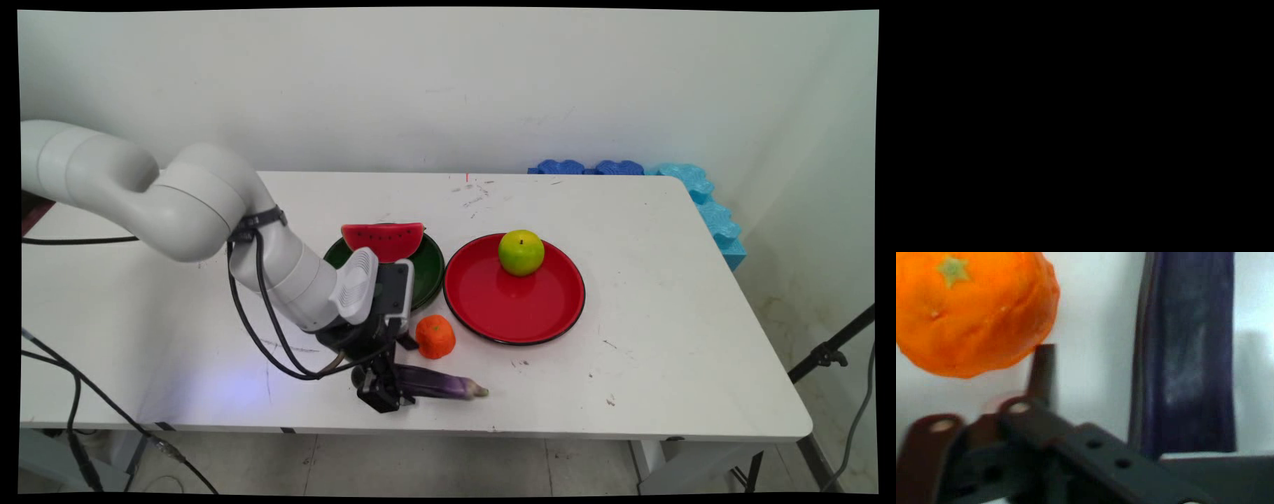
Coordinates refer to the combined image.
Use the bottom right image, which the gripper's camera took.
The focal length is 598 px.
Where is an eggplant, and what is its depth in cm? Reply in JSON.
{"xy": [1191, 302], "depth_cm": 21.4}
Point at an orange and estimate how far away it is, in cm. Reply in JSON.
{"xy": [962, 287], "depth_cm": 18.9}
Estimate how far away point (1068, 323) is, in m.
0.235
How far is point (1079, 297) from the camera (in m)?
0.235
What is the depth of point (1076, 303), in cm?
23.5
